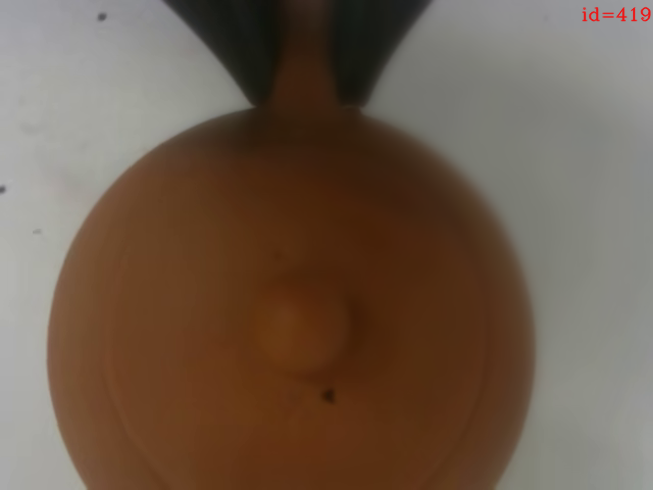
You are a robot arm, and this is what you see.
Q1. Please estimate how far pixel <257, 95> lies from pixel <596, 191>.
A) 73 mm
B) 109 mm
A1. B)

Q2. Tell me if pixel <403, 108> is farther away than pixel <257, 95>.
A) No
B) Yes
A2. B)

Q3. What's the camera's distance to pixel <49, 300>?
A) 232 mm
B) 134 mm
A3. B)

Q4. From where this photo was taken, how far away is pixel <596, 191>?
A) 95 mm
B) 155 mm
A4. B)

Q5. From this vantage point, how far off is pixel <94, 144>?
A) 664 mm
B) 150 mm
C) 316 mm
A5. B)

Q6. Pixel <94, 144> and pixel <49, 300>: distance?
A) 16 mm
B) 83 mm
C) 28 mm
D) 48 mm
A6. D)

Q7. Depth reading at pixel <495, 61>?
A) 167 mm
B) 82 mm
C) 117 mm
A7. A)

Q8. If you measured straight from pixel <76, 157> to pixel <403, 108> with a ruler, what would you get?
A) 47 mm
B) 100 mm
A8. B)

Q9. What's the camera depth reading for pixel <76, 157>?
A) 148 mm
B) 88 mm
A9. A)

